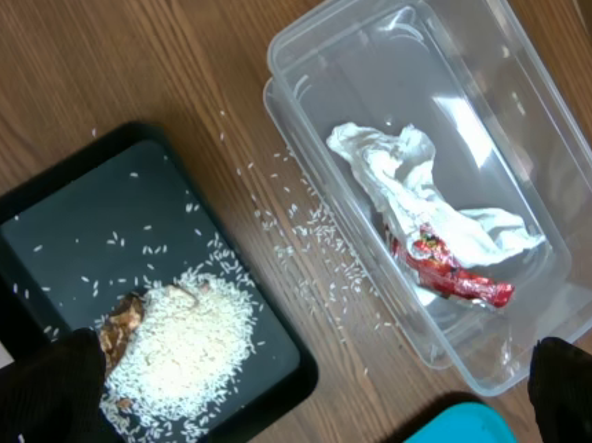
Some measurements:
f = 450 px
### Does the TCP fall short of the black tray at (22, 249) after 14 centimetres along its heading?
A: Yes
B: No
A

### how far the red snack wrapper at (445, 277) from gripper fingers
A: 32.9 centimetres
B: 15.5 centimetres
A

### Left or right: which way must the jaws travel to line up with the black tray at (22, 249)?
A: right
B: left
B

